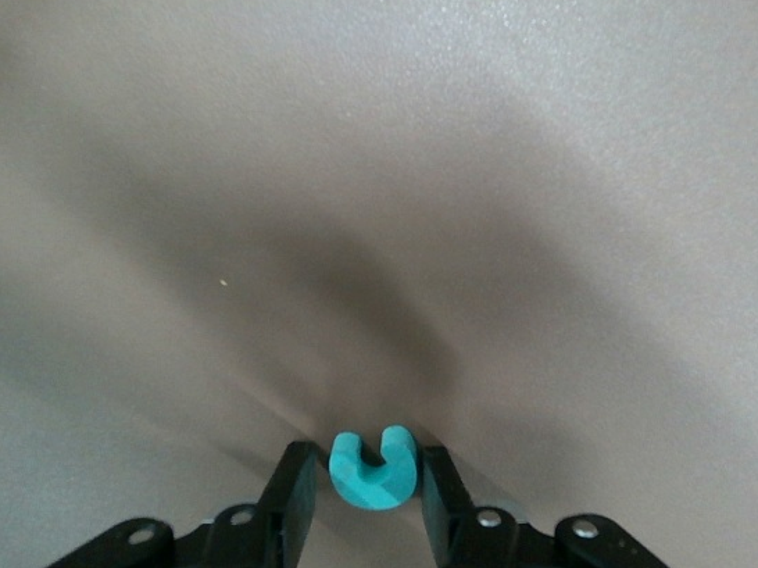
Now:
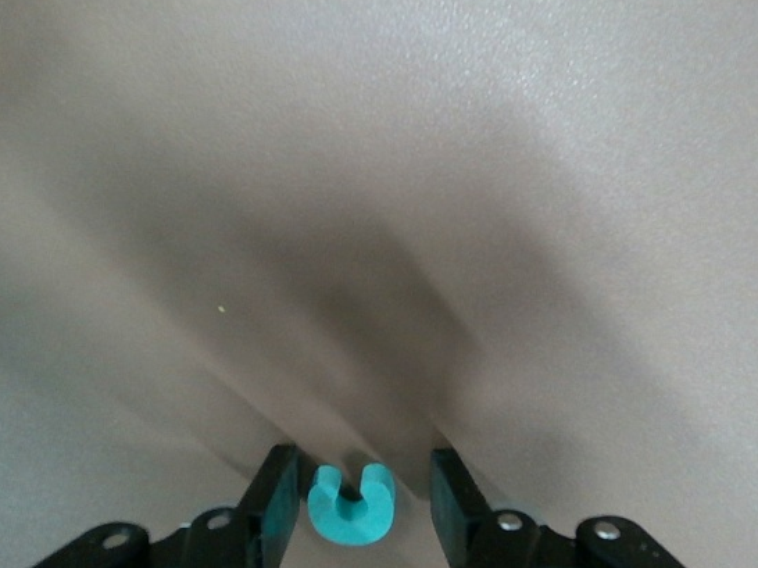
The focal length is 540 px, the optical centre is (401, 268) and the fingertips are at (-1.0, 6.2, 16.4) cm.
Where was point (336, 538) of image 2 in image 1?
[360, 503]
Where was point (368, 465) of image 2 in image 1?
[387, 428]
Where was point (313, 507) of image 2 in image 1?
[335, 473]
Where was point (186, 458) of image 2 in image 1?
[205, 452]
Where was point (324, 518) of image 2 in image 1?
[347, 484]
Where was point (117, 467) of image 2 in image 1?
[139, 458]
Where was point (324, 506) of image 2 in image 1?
[346, 471]
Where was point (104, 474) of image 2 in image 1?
[128, 464]
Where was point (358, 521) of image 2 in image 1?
[382, 484]
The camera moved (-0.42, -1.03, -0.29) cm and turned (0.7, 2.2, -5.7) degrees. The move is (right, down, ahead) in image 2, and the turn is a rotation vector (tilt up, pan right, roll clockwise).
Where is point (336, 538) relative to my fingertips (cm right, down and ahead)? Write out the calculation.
Match in image 1: (360, 503)
Lens distortion: small
With the camera's turn undone = (360, 503) rotated by (-0.7, -2.2, 5.7) degrees = (315, 506)
Disparity in y = 506 - 538 = -32 px
Pixels from centre = 506 - 268 = 238 px
Depth = (focal length * move down - pixels from centre * move ahead) / disparity = (540 * (-1.03) - 238 * (-0.29)) / (-32) = (-556.2 - (-69.02)) / (-32) = -487.18 / (-32) = 15.2 cm
Right of the camera = (x - centre x) * depth / focal length = (336 - 401) * 15.2 / 540 = -1.8 cm
Down from the camera = (y - centre y) * depth / focal length = (538 - 268) * 15.2 / 540 = 7.6 cm
From the fingertips = (right, down, depth) - fingertips = (-1.8, 7.6, 15.2) - (-1.0, 6.2, 16.4) = (-0.8, 1.4, -1.2) cm
If I closed now, would that point be between the fingertips? maybe
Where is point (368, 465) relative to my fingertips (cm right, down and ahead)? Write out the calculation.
Match in image 1: (387, 428)
Lens distortion: small
With the camera's turn undone = (387, 428) rotated by (-0.7, -2.2, 5.7) degrees = (350, 432)
Disparity in y = 432 - 465 = -33 px
Pixels from centre = 432 - 268 = 164 px
Depth = (focal length * move down - pixels from centre * move ahead) / disparity = (540 * (-1.03) - 164 * (-0.29)) / (-33) = (-556.2 - (-47.56)) / (-33) = -508.64 / (-33) = 15.4 cm
Right of the camera = (x - centre x) * depth / focal length = (368 - 401) * 15.4 / 540 = -0.9 cm
Down from the camera = (y - centre y) * depth / focal length = (465 - 268) * 15.4 / 540 = 5.6 cm
From the fingertips = (right, down, depth) - fingertips = (-0.9, 5.6, 15.4) - (-1.0, 6.2, 16.4) = (0.1, -0.6, -1.0) cm
If I closed now, would that point be between the fingertips? yes
